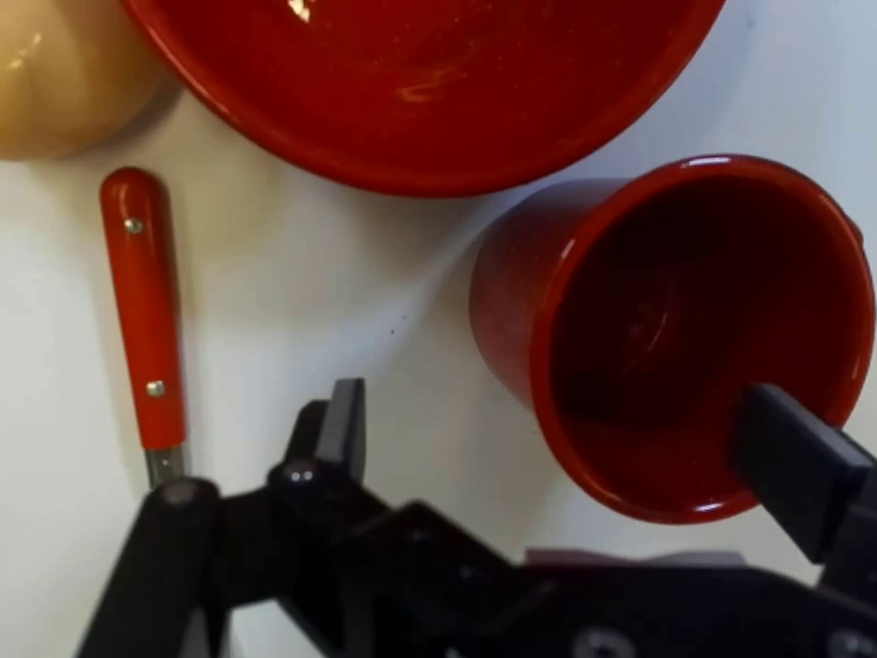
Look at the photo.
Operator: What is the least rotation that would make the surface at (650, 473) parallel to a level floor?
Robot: 87°.
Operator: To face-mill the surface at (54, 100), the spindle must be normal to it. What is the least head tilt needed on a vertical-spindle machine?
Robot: 30°.
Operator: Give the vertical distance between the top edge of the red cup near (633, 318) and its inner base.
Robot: 8.0 centimetres.
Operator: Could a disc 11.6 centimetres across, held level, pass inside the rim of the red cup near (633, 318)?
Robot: No.
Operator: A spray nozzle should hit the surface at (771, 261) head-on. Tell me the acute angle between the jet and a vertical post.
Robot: 88°.
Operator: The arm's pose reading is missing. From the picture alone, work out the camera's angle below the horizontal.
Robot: 74°.
